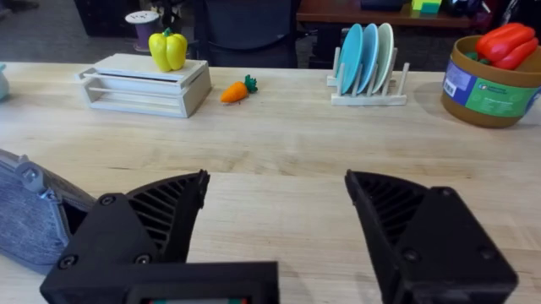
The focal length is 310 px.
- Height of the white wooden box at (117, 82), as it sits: 60 millimetres.
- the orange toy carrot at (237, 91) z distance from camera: 533 millimetres.
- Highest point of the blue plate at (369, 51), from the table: 122 millimetres.
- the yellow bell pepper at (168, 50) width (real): 59 millimetres.
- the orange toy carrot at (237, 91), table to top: 27 millimetres.
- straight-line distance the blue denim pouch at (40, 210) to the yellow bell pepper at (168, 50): 303 millimetres.
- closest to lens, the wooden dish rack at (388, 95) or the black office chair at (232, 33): The wooden dish rack.
